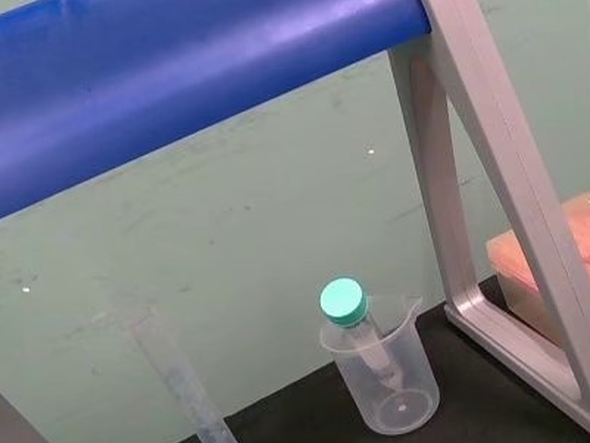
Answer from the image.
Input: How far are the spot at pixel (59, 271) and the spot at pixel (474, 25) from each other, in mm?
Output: ~552 mm
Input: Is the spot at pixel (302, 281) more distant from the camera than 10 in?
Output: Yes
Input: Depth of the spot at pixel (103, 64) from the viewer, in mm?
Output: ~254 mm
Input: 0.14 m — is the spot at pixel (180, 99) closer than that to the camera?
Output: No
